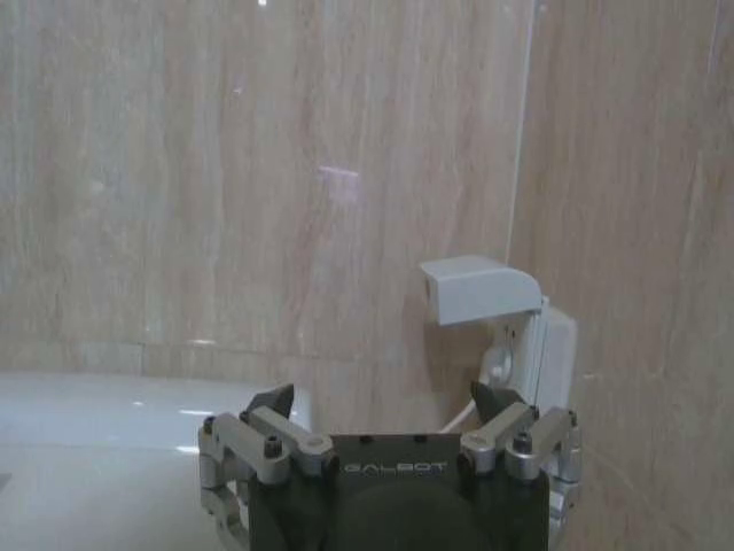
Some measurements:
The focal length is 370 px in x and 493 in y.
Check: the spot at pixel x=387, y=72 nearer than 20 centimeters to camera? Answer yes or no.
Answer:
No
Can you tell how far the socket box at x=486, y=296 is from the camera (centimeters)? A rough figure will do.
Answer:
~36 centimeters
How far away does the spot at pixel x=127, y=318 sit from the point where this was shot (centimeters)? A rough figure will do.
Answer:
~44 centimeters
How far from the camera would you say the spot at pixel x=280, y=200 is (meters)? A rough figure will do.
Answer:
~0.44 meters
